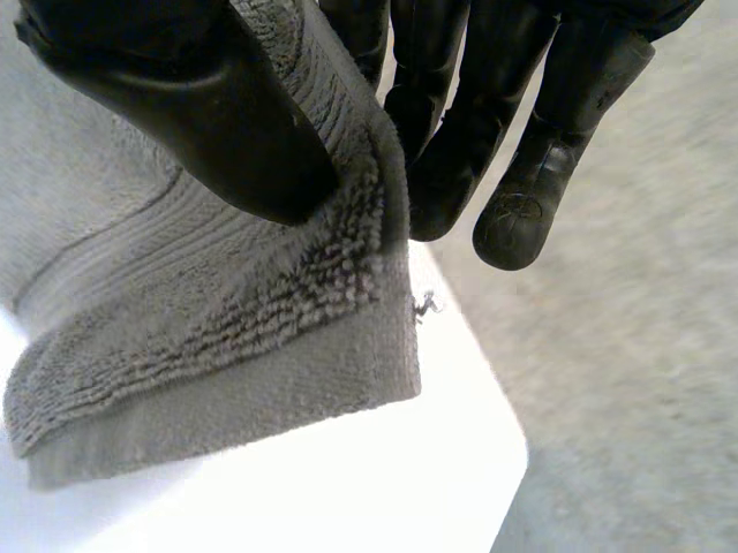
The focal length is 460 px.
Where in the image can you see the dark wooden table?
I don't see a dark wooden table.

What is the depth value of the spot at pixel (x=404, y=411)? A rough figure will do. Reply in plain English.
Close to 53 cm.

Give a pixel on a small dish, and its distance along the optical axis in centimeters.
I don't see any small dish in this image.

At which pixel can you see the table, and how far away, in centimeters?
(x=495, y=461), 63 cm

